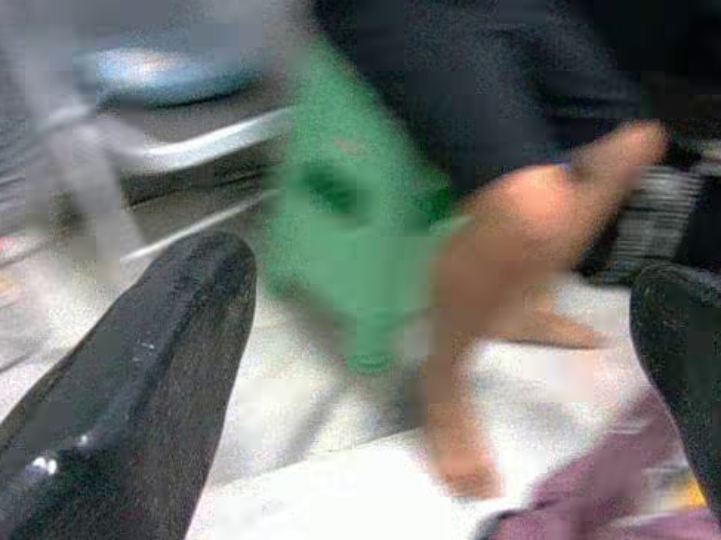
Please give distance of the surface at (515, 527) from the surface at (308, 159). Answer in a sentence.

That's roughly 635 mm.

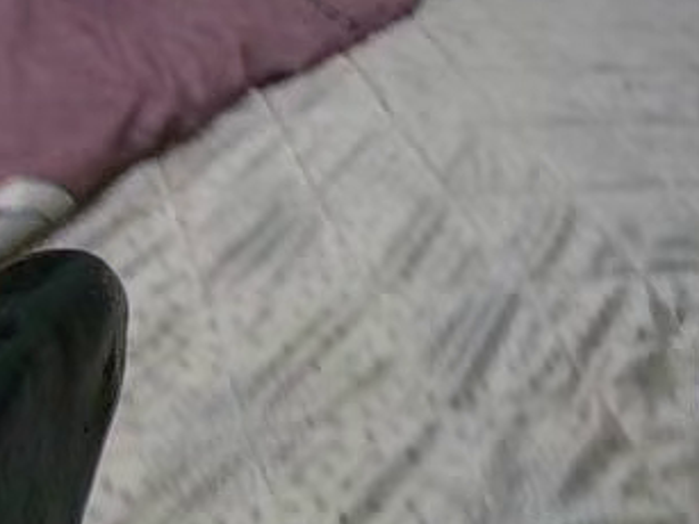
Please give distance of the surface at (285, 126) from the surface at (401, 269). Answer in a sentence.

That's roughly 169 mm.

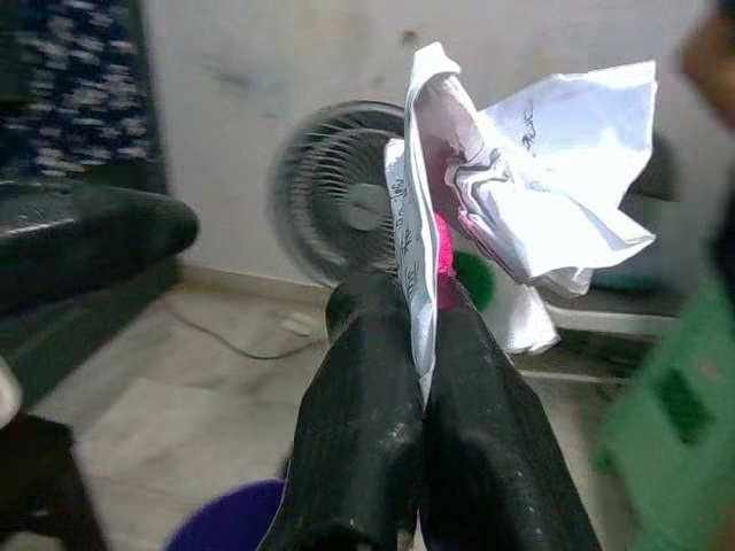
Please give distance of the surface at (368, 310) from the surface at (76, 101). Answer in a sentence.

That's roughly 1234 mm.

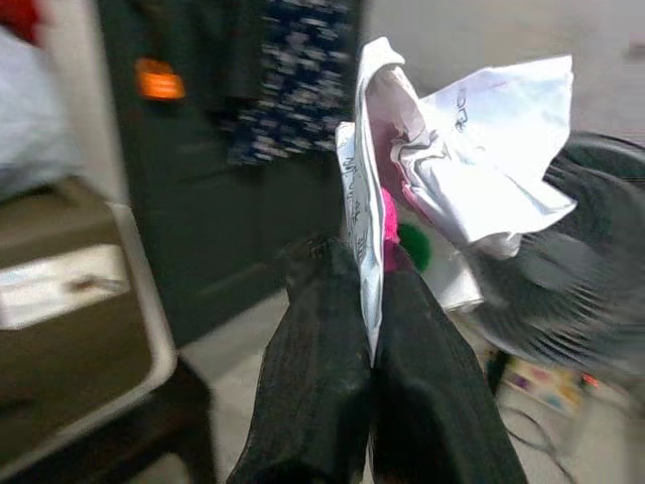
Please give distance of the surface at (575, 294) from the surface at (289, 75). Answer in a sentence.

That's roughly 878 mm.

